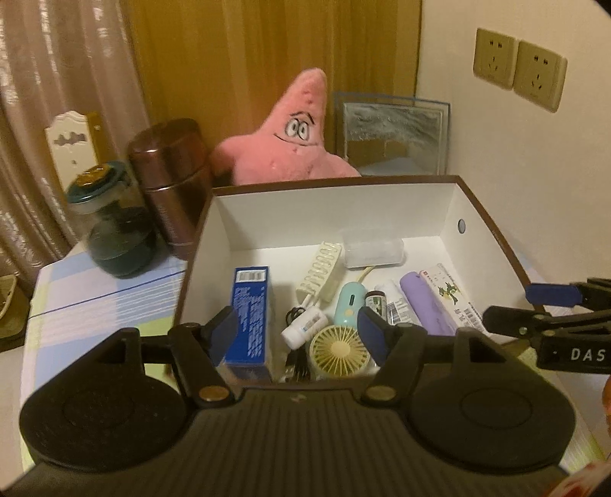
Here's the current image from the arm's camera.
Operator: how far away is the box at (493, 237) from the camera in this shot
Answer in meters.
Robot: 0.281 m, roughly.
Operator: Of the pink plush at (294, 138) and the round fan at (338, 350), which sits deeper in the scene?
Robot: The pink plush is deeper.
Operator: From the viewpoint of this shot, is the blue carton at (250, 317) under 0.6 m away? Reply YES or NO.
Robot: YES
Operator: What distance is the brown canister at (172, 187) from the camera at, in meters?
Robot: About 0.343 m from the camera.
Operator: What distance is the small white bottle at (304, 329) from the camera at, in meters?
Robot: Roughly 0.286 m.
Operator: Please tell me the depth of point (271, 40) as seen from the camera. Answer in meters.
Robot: Approximately 0.351 m.
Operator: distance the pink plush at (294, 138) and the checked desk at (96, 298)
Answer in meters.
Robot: approx 0.400 m
